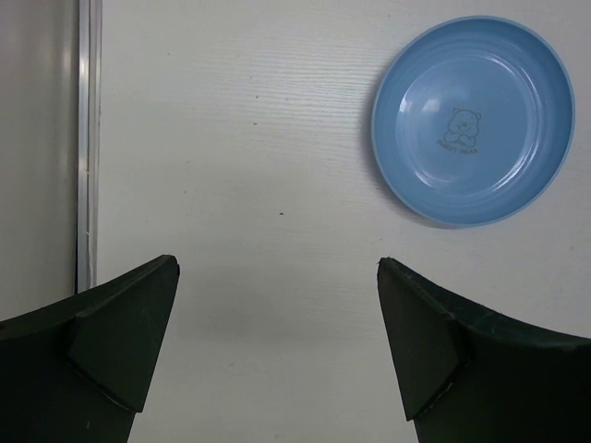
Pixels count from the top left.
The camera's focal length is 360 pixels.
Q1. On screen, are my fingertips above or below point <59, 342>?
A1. above

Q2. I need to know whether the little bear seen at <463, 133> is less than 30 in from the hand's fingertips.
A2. yes

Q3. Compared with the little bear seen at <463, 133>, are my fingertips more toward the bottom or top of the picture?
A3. bottom

